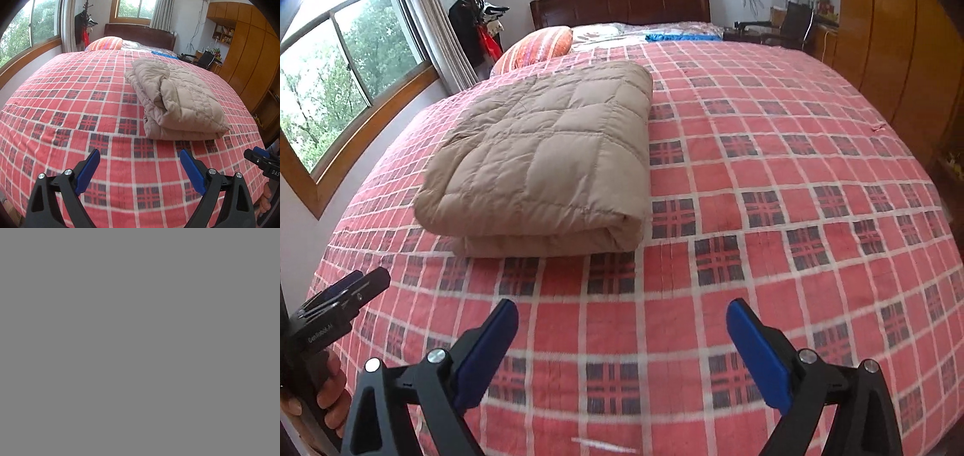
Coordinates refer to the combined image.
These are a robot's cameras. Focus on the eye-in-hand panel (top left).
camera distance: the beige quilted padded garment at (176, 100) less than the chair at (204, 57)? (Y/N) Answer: Y.
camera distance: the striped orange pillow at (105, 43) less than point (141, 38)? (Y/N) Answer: Y.
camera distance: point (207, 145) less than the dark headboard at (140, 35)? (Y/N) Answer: Y.
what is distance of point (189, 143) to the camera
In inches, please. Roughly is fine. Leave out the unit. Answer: 8
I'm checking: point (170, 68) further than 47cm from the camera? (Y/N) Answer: N.
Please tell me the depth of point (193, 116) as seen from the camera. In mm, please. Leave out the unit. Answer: 157
